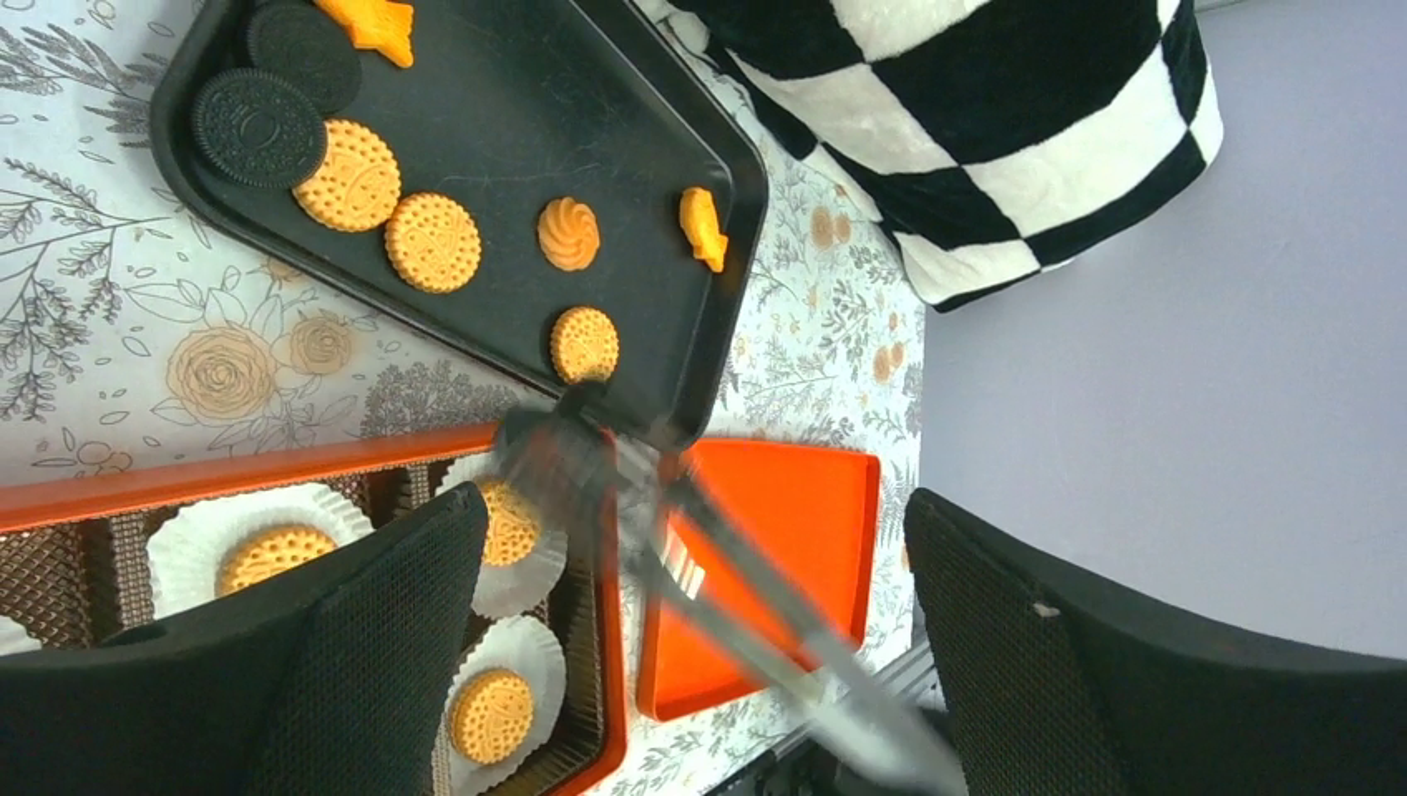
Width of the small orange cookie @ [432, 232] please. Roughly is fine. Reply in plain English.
I'd put it at 47 mm.
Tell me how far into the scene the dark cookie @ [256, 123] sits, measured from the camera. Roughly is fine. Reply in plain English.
Approximately 279 mm.
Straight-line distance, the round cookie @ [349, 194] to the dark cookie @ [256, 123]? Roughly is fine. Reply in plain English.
They're about 45 mm apart.
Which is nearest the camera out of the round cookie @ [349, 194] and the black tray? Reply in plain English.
Going with the round cookie.
